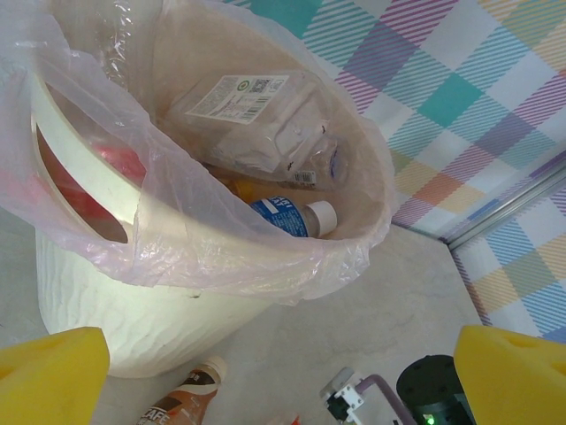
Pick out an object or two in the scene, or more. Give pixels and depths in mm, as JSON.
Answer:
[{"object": "bin", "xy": [133, 301], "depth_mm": 229}, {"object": "brown bottle", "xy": [181, 398], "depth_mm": 345}]

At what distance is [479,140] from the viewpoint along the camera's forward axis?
2.330ft

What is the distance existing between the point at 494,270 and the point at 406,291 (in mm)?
327

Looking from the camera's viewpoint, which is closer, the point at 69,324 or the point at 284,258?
the point at 284,258

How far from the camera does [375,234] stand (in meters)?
0.231

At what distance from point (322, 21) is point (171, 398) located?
0.522m

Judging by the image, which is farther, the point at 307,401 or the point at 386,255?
the point at 386,255

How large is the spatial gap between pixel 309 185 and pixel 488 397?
0.785 feet

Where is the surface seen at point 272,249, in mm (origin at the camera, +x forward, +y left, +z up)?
(169, 2, -17)

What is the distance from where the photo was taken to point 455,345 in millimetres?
696

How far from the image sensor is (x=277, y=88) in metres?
0.277

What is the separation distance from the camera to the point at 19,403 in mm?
63

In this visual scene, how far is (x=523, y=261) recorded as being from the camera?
2.717ft

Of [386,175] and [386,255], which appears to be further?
[386,255]

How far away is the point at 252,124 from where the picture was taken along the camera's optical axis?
26.1cm

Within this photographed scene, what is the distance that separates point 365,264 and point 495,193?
2.630 ft

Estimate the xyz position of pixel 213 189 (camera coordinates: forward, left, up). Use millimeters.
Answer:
(168, 31, 11)

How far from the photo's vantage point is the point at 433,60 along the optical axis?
56.7 centimetres
